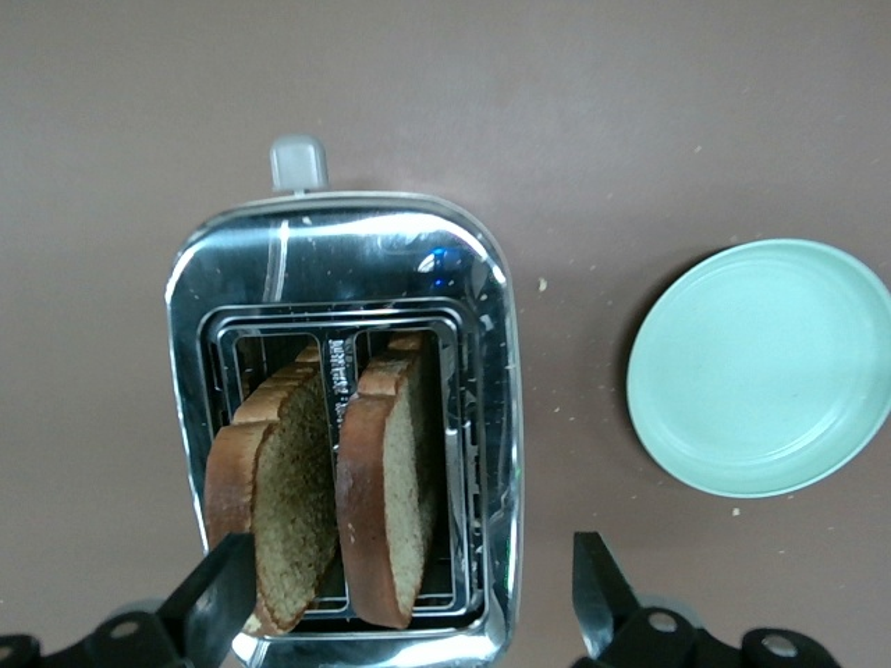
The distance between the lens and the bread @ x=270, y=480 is 0.220 metres.
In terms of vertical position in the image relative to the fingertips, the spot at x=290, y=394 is further up.
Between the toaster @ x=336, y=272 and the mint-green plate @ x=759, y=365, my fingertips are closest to the toaster.
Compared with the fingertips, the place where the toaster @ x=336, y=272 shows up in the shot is higher.
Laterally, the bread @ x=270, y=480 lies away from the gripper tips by 0.063 metres left.
